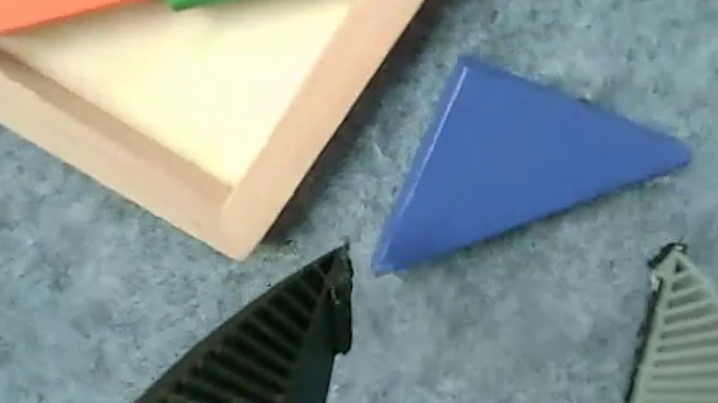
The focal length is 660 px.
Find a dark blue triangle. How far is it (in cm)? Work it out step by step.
Position in the image: (519, 160)
Edge pixels: (476, 57), (535, 220)
Size in the image = √((535 − 476)² + (220 − 57)²) = 173 px
Actual size ≈ 3.3 cm
Depth = focal length × actual size / size in the image = 660 × 3.3 / 173 = 12.6 cm
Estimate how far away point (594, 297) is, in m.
0.143
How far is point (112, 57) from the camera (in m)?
0.126
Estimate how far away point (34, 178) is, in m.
0.139
